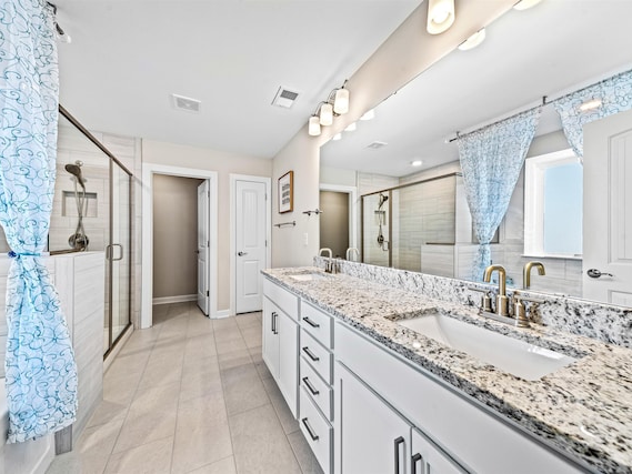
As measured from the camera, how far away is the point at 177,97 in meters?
2.20

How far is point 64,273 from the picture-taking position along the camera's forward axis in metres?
1.43

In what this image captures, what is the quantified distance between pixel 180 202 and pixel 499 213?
4.56 meters

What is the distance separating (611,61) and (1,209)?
2234 millimetres

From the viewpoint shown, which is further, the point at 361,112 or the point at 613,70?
the point at 361,112

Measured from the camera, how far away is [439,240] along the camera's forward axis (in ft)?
4.41

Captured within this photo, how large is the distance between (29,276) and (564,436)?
178 centimetres

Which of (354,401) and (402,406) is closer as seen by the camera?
(402,406)

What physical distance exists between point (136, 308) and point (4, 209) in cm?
235

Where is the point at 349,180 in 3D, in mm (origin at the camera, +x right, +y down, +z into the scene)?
(266, -449, 2046)

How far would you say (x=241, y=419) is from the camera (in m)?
1.58

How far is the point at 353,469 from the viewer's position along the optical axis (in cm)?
93

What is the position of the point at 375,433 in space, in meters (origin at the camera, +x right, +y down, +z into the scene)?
(0.19, 0.62, 0.82)

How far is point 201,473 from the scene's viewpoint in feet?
4.02

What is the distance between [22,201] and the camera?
3.68 ft

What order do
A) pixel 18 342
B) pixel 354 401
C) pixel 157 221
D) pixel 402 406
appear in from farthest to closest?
pixel 157 221 > pixel 18 342 > pixel 354 401 > pixel 402 406

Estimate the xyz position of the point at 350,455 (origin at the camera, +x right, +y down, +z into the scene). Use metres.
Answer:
(0.13, 0.80, 0.95)

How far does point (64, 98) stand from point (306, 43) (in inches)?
85.1

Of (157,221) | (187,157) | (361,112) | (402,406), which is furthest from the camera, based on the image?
(157,221)

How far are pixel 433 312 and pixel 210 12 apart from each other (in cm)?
190

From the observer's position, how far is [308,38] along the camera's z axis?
1.57m

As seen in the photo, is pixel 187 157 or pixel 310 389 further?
pixel 187 157

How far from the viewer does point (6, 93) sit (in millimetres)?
1079
